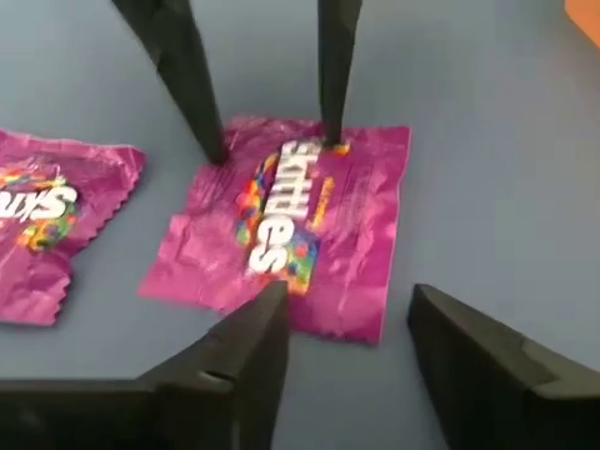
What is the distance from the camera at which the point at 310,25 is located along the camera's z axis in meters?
0.199

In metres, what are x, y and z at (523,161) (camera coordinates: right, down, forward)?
(0.077, -0.022, 0.137)

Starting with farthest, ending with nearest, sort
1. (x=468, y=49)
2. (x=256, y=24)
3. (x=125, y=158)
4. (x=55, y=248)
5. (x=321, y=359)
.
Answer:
(x=256, y=24) → (x=468, y=49) → (x=125, y=158) → (x=55, y=248) → (x=321, y=359)

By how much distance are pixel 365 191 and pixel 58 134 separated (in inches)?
5.00

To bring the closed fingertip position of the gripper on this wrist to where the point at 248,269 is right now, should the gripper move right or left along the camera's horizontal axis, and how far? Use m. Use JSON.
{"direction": "left", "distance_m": 0.031}

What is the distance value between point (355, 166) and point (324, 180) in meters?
0.012

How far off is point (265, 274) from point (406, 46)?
0.128 metres

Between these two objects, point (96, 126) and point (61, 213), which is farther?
point (96, 126)

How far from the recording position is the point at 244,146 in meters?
0.152

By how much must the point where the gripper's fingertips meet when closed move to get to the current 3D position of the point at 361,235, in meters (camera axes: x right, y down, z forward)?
(0.003, -0.016, 0.015)

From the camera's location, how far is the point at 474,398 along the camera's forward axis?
0.238 feet

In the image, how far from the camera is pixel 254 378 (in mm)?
66

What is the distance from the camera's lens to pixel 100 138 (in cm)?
16.5

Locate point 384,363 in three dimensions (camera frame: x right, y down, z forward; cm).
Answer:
(2.2, 3.5, 10.3)

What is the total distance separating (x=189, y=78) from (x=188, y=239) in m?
0.052

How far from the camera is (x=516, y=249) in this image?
0.118 meters

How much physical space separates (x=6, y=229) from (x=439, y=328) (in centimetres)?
13.0

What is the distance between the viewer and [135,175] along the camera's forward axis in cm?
14.7

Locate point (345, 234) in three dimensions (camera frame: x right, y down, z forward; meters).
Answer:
(0.014, 0.003, 0.124)

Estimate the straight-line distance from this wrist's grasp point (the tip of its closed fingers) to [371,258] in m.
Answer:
0.015

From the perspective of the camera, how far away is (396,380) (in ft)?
0.330

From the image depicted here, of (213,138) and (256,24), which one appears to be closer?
(213,138)

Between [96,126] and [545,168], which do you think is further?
[96,126]

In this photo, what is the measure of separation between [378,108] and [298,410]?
114mm

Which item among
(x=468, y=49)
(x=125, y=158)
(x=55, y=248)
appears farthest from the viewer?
(x=468, y=49)

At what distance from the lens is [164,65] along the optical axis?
13.2cm

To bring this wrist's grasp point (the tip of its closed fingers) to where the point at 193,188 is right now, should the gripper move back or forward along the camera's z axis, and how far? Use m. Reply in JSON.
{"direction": "forward", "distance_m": 0.035}
